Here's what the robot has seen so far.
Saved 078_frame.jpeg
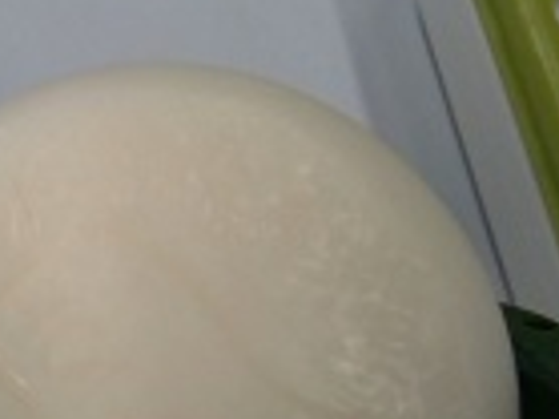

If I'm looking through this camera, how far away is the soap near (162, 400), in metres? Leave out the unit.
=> 0.071
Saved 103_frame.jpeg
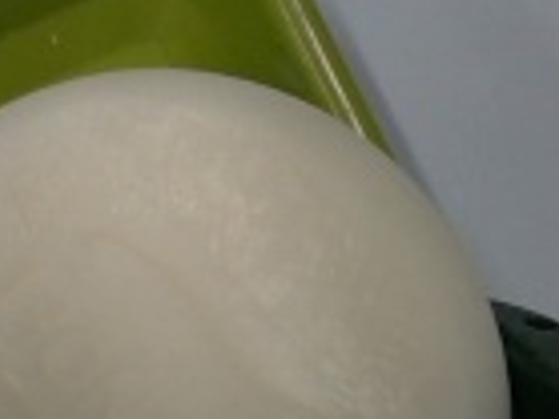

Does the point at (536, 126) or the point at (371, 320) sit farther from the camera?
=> point at (536, 126)
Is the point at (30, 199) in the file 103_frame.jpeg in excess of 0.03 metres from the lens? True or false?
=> True
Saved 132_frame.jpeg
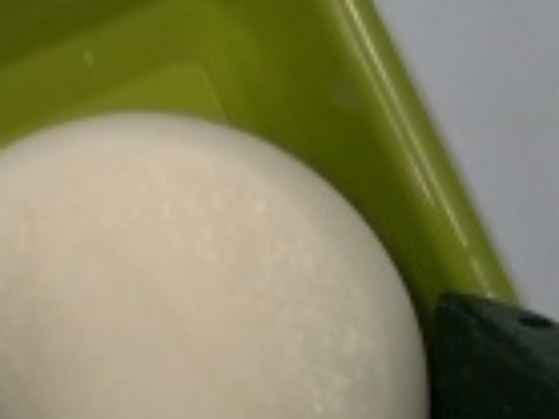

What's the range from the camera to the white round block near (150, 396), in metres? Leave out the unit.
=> 0.076
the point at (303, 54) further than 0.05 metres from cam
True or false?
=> True
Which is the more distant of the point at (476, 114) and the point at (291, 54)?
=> point at (476, 114)
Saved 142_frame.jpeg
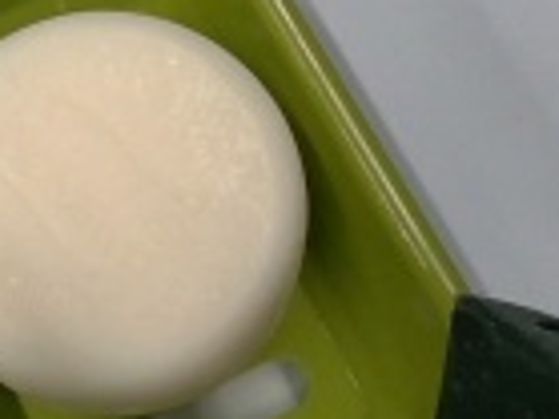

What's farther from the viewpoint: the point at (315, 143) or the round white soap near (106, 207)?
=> point at (315, 143)
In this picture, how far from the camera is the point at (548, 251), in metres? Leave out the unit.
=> 0.187
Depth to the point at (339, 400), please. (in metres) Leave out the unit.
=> 0.163
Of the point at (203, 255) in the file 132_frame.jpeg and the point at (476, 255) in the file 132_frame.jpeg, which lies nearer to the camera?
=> point at (203, 255) in the file 132_frame.jpeg
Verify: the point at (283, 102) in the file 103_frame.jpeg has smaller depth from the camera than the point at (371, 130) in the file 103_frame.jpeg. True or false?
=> True
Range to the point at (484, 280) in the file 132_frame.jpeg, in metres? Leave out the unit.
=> 0.104
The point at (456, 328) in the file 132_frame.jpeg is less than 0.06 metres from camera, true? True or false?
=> False
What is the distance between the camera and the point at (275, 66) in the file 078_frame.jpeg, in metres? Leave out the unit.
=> 0.189
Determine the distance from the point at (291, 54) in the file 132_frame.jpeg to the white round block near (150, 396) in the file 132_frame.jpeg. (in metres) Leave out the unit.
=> 0.061
